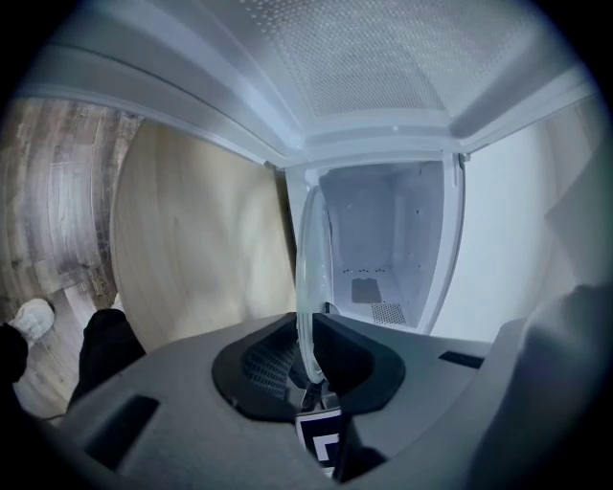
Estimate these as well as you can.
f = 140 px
The depth of point x=232, y=190 is 120 mm.
The depth of point x=380, y=120 is 87 mm.
The depth of point x=255, y=270 is 155 mm.
The depth of point x=189, y=177 is 80 mm.
The depth of point x=344, y=181 is 382 mm.
The depth of point x=412, y=266 is 270 mm.
